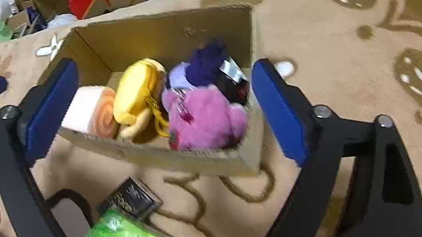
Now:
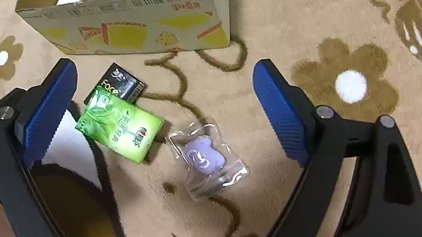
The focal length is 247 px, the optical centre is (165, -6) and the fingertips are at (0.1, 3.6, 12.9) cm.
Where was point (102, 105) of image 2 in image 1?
[112, 227]
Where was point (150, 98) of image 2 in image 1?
[165, 216]
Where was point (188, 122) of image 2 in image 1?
out of view
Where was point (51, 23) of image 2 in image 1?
[64, 132]
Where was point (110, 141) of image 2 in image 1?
out of view
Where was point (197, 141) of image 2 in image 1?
out of view
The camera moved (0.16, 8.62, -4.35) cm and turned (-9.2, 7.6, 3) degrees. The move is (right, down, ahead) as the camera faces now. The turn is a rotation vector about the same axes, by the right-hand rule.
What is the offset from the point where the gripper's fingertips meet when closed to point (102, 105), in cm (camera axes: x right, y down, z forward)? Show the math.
In image 1: (112, 227)
Lens distortion: too large to triangulate
Depth ≈ 21.6 cm
Right of the camera ≈ -6.1 cm
Down from the camera ≈ 10.8 cm
Offset = (right, down, depth) - fingertips = (-6.1, 10.8, 21.6) - (0.1, 3.6, 12.9) = (-6.2, 7.2, 8.7) cm
Would closing now pinch that exact spot? no
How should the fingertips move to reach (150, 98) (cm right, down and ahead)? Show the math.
In image 1: (165, 216)
Lens distortion: too large to triangulate
Depth ≈ 25.6 cm
Right of the camera ≈ -1.6 cm
Down from the camera ≈ 11.6 cm
Offset = (right, down, depth) - fingertips = (-1.6, 11.6, 25.6) - (0.1, 3.6, 12.9) = (-1.7, 8.0, 12.7) cm
Would closing now pinch that exact spot? no
